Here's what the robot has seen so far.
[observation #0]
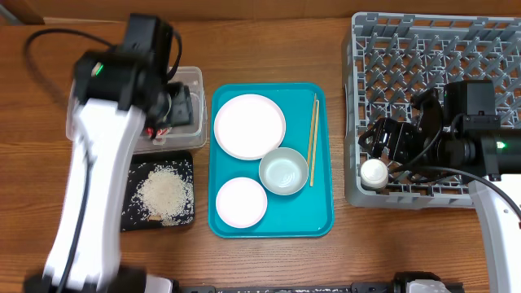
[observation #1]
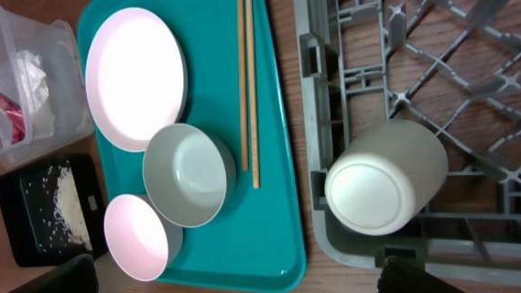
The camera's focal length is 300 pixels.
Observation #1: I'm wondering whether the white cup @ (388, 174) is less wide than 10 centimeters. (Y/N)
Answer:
Y
